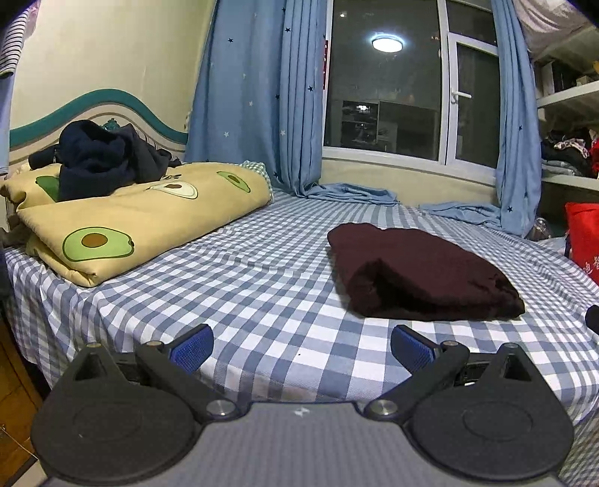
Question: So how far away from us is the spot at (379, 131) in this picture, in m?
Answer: 1.614 metres

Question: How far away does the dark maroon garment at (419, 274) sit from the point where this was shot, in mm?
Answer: 387 millimetres

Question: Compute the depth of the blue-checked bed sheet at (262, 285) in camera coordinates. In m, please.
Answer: 0.442 metres

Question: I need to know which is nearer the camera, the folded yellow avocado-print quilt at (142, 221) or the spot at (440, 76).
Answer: the folded yellow avocado-print quilt at (142, 221)

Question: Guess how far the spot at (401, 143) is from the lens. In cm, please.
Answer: 160.3 centimetres

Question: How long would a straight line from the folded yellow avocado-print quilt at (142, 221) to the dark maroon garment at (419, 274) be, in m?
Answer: 0.524 metres

